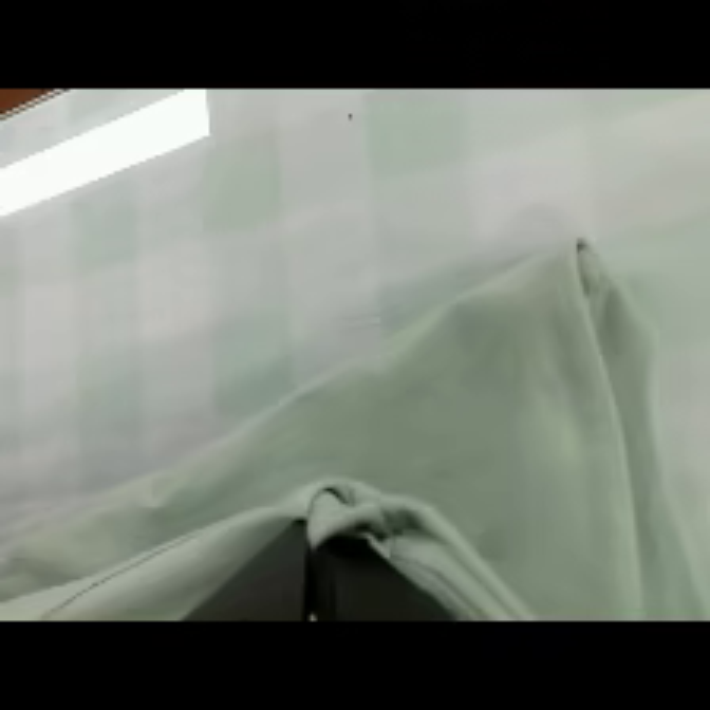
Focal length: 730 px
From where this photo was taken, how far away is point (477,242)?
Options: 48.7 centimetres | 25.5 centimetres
25.5 centimetres
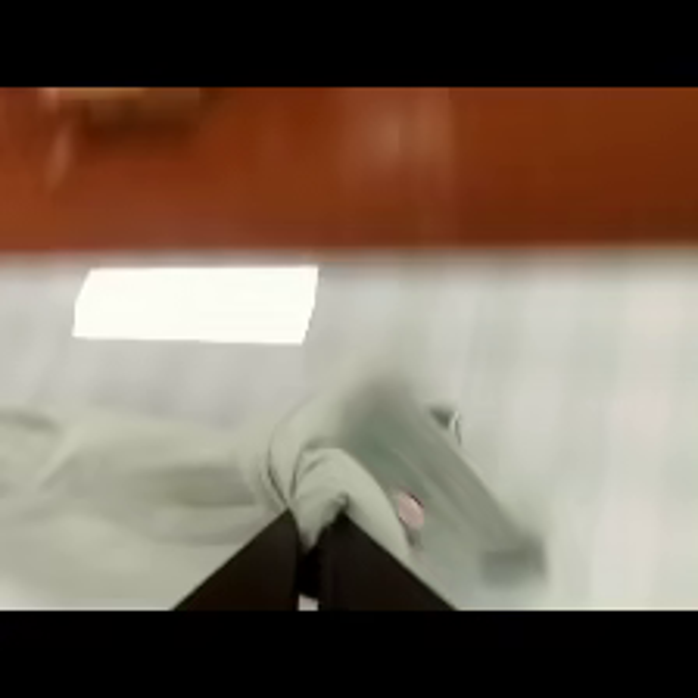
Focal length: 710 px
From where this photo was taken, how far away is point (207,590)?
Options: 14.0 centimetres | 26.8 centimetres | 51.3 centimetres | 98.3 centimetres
14.0 centimetres
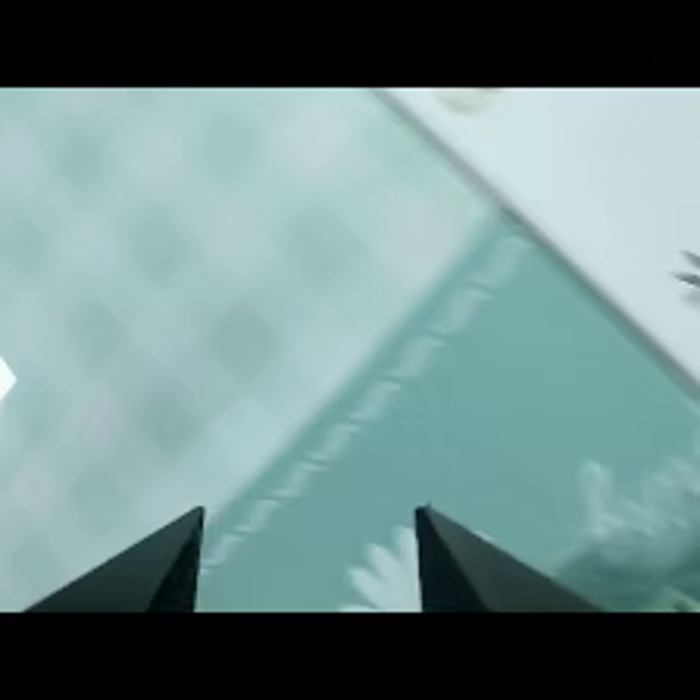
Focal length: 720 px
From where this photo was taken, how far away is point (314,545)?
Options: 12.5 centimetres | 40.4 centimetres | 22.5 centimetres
40.4 centimetres
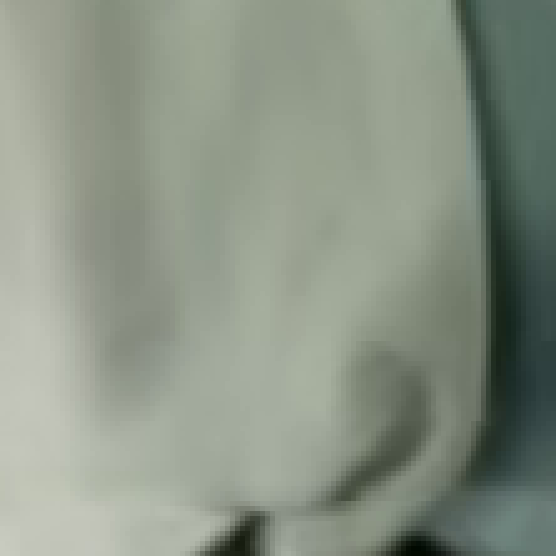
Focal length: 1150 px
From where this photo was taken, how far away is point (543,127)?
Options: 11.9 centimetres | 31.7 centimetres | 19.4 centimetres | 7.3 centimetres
11.9 centimetres
